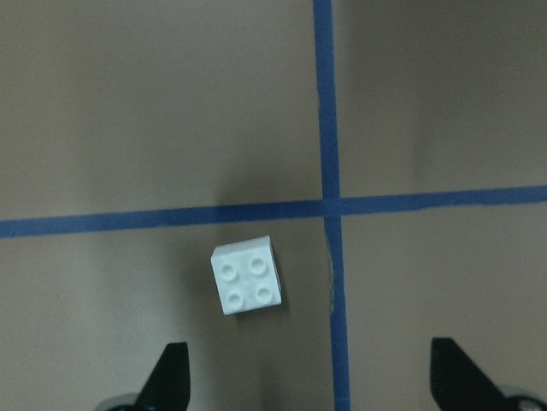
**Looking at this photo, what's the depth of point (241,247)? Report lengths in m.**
Looks like 0.215 metres.

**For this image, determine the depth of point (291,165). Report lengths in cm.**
22.0 centimetres from the camera.

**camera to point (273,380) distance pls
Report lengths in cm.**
Roughly 24.0 centimetres.

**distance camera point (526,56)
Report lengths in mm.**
214 millimetres, roughly.

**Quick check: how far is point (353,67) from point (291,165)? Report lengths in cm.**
Roughly 6.2 centimetres in a straight line.

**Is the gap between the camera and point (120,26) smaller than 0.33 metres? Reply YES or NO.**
YES

